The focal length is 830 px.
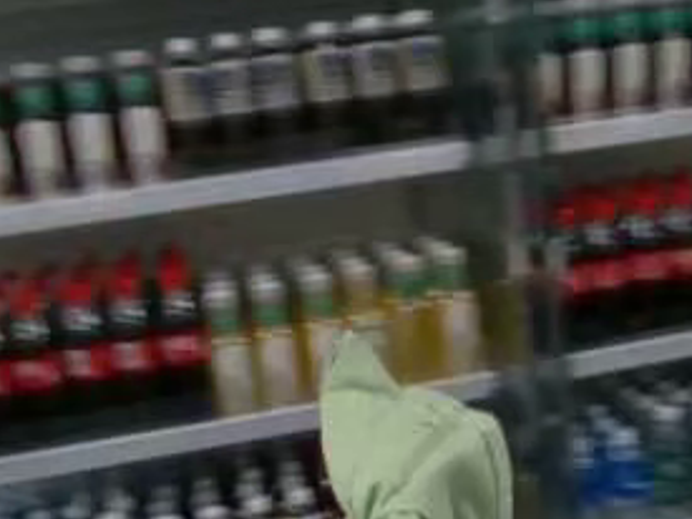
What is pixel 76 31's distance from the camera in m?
1.463

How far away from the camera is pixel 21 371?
46.78 inches

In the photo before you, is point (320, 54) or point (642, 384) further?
point (642, 384)

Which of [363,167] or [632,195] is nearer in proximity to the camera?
[363,167]

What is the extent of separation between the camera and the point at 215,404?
1260 mm

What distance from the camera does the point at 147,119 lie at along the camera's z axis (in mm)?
1229

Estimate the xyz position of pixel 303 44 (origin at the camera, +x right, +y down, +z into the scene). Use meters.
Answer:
(-0.064, -0.316, 1.278)

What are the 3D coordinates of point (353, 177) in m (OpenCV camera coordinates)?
(0.011, -0.118, 1.251)

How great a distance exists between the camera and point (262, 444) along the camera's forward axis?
147.3 cm

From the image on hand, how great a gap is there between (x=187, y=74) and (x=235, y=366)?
1.417 feet

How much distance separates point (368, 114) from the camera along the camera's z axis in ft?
4.300

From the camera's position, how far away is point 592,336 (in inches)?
53.80

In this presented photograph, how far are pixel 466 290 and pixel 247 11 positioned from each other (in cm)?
61.4

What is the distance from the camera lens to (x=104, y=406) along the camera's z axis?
1235 millimetres

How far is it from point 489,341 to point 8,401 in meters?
0.735

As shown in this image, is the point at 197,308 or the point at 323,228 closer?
the point at 197,308

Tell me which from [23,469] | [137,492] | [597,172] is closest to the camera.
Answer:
[23,469]

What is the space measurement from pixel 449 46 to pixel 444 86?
5.9 centimetres

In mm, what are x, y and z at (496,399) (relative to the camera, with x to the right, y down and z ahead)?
(243, 225, 1326)

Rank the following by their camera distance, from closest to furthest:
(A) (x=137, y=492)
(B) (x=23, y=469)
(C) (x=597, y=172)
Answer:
1. (B) (x=23, y=469)
2. (A) (x=137, y=492)
3. (C) (x=597, y=172)

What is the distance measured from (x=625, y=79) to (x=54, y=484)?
3.837ft

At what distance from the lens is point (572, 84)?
135.4 cm

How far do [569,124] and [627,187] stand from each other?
0.271m
